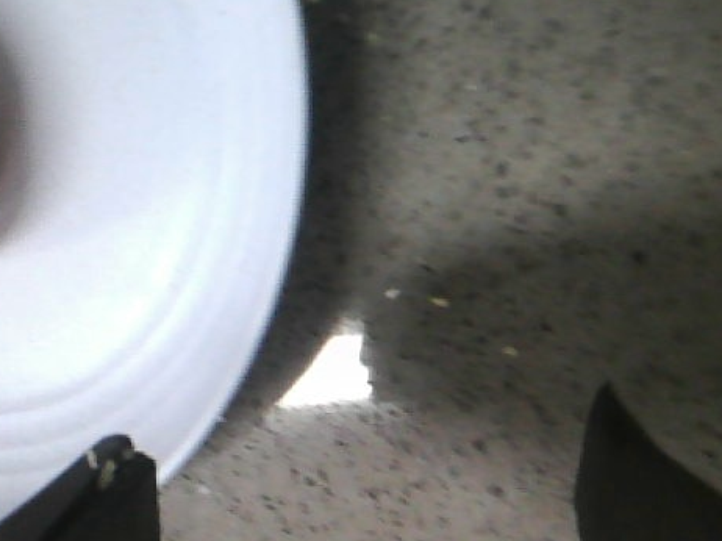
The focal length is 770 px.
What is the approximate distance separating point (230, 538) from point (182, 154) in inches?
3.83

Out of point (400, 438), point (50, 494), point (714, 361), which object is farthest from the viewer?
point (400, 438)

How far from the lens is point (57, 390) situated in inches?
8.02

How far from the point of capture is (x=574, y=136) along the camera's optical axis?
6.47 inches

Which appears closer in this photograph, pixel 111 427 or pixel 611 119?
pixel 611 119

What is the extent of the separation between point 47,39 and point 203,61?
0.047 metres

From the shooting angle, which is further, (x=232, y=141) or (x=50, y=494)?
(x=232, y=141)

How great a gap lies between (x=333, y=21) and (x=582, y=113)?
6.0 centimetres

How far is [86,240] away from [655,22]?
14.3 cm

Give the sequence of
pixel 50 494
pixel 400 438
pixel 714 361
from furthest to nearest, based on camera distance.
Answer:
pixel 400 438
pixel 714 361
pixel 50 494

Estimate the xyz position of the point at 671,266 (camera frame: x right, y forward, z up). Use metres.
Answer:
(0.064, 0.160, 0.001)

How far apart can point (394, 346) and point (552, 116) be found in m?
0.062

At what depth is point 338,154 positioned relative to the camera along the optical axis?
7.07 inches

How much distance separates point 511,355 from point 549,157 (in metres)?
0.044

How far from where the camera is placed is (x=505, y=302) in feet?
0.559

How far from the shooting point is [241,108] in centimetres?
17.3

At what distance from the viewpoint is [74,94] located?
19.5 centimetres

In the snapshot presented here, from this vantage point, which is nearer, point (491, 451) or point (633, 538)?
point (633, 538)

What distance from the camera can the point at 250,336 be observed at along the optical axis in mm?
157

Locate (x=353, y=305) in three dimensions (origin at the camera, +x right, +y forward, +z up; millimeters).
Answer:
(-2, 181, -8)

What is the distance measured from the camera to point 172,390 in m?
0.178

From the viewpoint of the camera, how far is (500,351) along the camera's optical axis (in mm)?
171

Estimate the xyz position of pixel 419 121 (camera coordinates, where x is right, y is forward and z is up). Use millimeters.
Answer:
(13, 174, 34)
